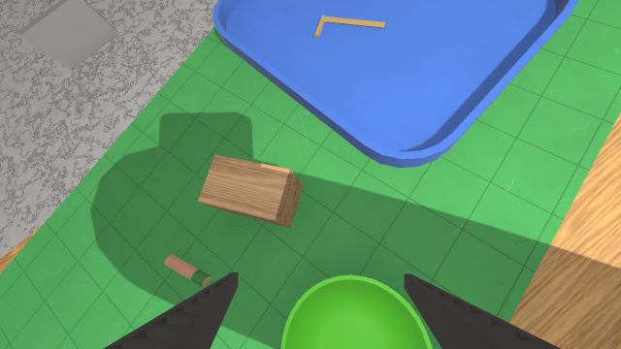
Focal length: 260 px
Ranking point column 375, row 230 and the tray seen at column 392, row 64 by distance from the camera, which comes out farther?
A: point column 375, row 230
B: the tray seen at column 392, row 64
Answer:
B: the tray seen at column 392, row 64
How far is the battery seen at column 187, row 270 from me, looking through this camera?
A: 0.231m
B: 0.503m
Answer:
A: 0.231m
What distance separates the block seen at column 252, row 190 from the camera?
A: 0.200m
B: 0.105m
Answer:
A: 0.200m
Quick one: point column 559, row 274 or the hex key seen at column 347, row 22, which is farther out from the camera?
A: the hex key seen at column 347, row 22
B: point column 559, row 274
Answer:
A: the hex key seen at column 347, row 22
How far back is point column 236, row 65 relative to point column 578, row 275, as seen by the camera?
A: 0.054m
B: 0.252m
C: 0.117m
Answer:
C: 0.117m
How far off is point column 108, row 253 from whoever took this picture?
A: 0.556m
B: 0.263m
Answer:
B: 0.263m
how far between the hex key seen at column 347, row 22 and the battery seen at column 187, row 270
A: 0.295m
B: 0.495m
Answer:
A: 0.295m
